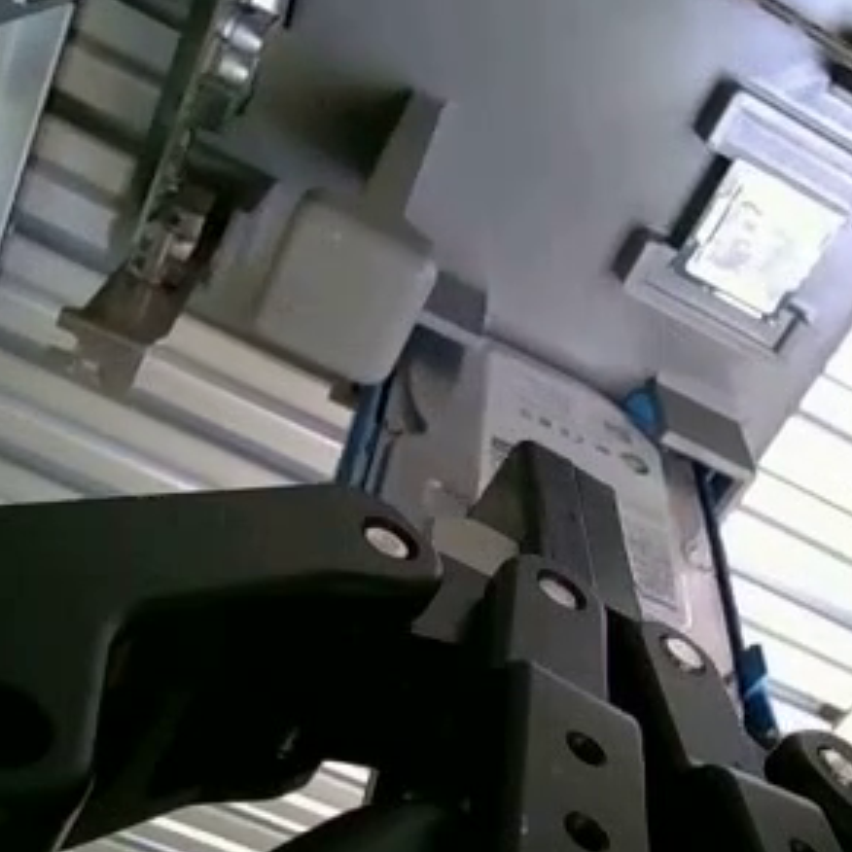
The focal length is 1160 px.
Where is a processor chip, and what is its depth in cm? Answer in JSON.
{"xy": [754, 246], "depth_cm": 33.6}
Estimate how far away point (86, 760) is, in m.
0.070
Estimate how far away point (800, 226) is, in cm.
33.3
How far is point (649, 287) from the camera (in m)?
0.346
